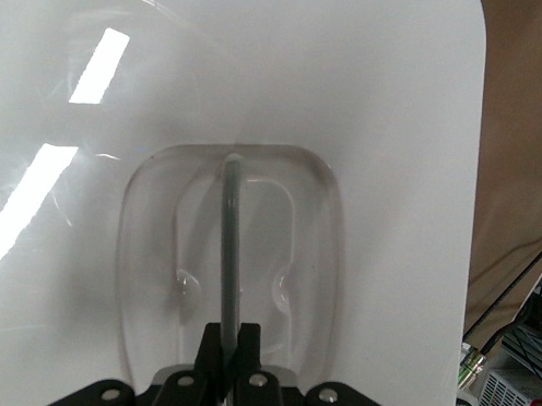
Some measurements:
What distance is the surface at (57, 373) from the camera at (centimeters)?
Estimated at 18.4 cm.
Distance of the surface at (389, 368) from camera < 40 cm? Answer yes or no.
Yes.
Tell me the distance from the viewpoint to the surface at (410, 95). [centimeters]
Maybe 18.9 cm.
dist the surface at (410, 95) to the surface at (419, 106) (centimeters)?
approx 0.7 cm
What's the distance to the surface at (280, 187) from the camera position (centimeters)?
I'd estimate 19.0 cm.
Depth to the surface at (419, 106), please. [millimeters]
Roughly 190 mm from the viewpoint.
